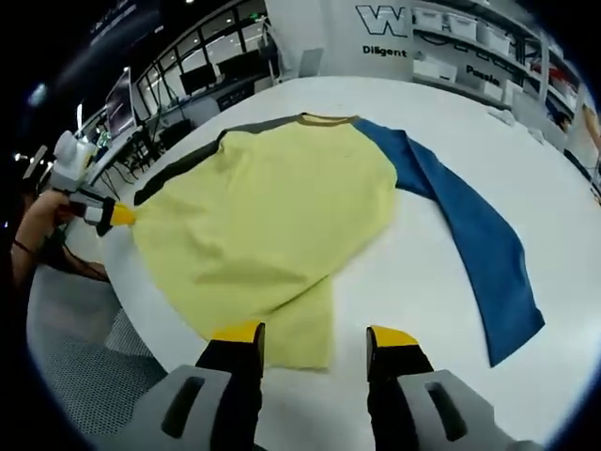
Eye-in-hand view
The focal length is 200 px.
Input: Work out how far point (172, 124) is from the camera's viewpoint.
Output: It's about 1.847 m away.
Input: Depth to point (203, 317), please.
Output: 0.150 m from the camera.
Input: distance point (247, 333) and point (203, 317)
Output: About 0.092 m apart.
